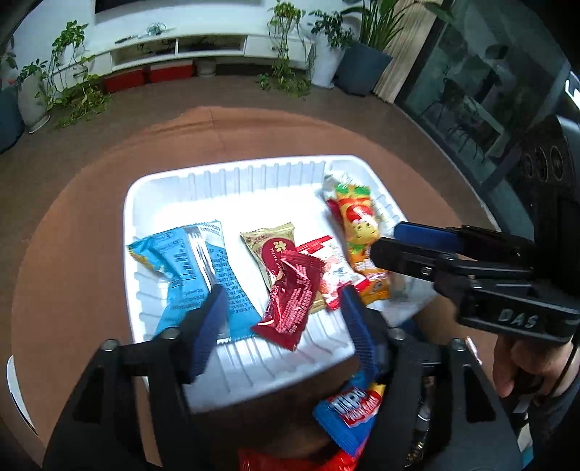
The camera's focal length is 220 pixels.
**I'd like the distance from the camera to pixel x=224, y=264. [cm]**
Pixel x=224, y=264 has a depth from the camera of 15.6 centimetres.

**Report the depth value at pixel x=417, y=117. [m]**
The range from the camera to pixel x=417, y=117 is 2.116 metres.

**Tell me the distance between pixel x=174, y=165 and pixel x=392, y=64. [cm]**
The segment joining pixel x=174, y=165 and pixel x=392, y=64 has a length of 259.1 centimetres.

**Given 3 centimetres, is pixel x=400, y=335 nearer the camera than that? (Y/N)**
N

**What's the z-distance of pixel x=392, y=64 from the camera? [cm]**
Pixel x=392, y=64 has a depth from the camera of 167.6 centimetres.

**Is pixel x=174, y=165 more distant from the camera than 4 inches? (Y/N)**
Y

